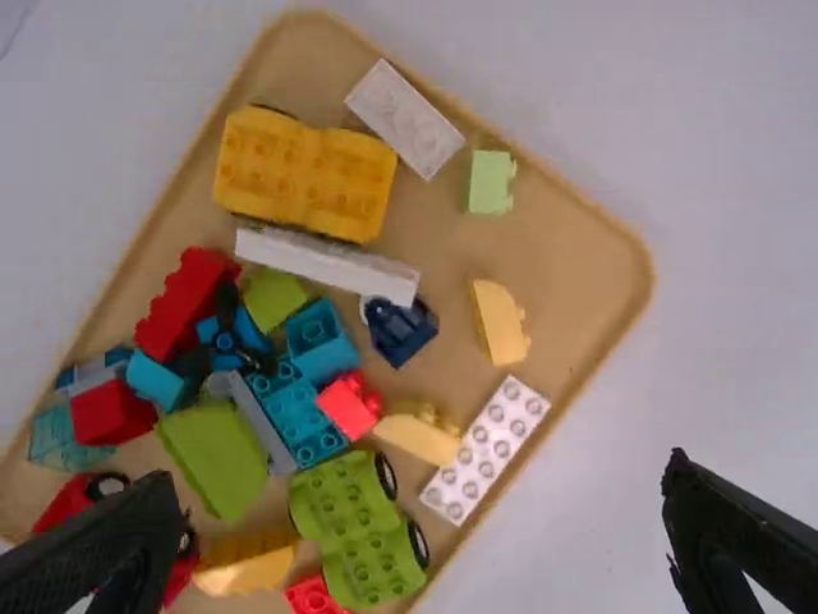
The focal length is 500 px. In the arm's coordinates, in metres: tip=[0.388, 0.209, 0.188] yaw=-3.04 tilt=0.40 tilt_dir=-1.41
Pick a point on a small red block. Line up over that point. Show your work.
Small red block: pixel (349, 403)
Spot straight below the gripper: (430, 347)
Gap right in the image ~ -0.045 m
Gap up in the image ~ -0.028 m
Image right, in the arm's axes = (cos(yaw), sin(yaw)) = (cos(-3.04), sin(-3.04)) = (-0.995, -0.101)
Image up, in the arm's axes = (-sin(yaw), cos(yaw)) = (0.101, -0.995)
Move = gap right * image right + gap up * image up = -0.045 * (-0.995, -0.101) + (-0.028) * (0.101, -0.995) = (0.042, 0.032) m
New position = tip + move = (0.388, 0.209) + (0.042, 0.032) = (0.430, 0.241) m
Distance to move = sqrt(0.042**2 + 0.032**2) = 0.053 m
Lined up before the move (within 0.02 m)? 0.053 >= 0.02, so no
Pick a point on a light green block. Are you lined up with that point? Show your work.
Light green block: pixel (491, 182)
Spot straight below the gripper: (430, 347)
Gap right in the image ~ 0.033 m
Gap up in the image ~ 0.094 m
Image right, in the arm's axes = (cos(yaw), sin(yaw)) = (cos(-3.04), sin(-3.04)) = (-0.995, -0.101)
Image up, in the arm's axes = (-sin(yaw), cos(yaw)) = (0.101, -0.995)
Move = gap right * image right + gap up * image up = 0.033 * (-0.995, -0.101) + 0.094 * (0.101, -0.995) = (-0.023, -0.097) m
New position = tip + move = (0.388, 0.209) + (-0.023, -0.097) = (0.365, 0.112) m
Distance to move = sqrt((-0.023)**2 + (-0.097)**2) = 0.100 m
Lined up (within 0.02 m)? 0.100 >= 0.02, so no
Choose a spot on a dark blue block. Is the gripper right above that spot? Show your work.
Dark blue block: pixel (399, 329)
Spot straight below the gripper: (430, 347)
Gap right in the image ~ -0.017 m
Gap up in the image ~ 0.015 m
Image right, in the arm's axes = (cos(yaw), sin(yaw)) = (cos(-3.04), sin(-3.04)) = (-0.995, -0.101)
Image up, in the arm's axes = (-sin(yaw), cos(yaw)) = (0.101, -0.995)
Move = gap right * image right + gap up * image up = -0.017 * (-0.995, -0.101) + 0.015 * (0.101, -0.995) = (0.018, -0.013) m
New position = tip + move = (0.388, 0.209) + (0.018, -0.013) = (0.406, 0.196) m
Distance to move = sqrt(0.018**2 + (-0.013)**2) = 0.022 m
Lined up (within 0.02 m)? 0.022 >= 0.02, so no
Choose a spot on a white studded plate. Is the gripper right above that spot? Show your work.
White studded plate: pixel (486, 448)
Spot straight below the gripper: (430, 347)
Gap right in the image ~ 0.034 m
Gap up in the image ~ -0.061 m
Image right, in the arm's axes = (cos(yaw), sin(yaw)) = (cos(-3.04), sin(-3.04)) = (-0.995, -0.101)
Image up, in the arm's axes = (-sin(yaw), cos(yaw)) = (0.101, -0.995)
Move = gap right * image right + gap up * image up = 0.034 * (-0.995, -0.101) + (-0.061) * (0.101, -0.995) = (-0.040, 0.057) m
New position = tip + move = (0.388, 0.209) + (-0.040, 0.057) = (0.348, 0.266) m
Distance to move = sqrt((-0.040)**2 + 0.057**2) = 0.070 m
Lined up (within 0.02 m)? 0.070 >= 0.02, so no
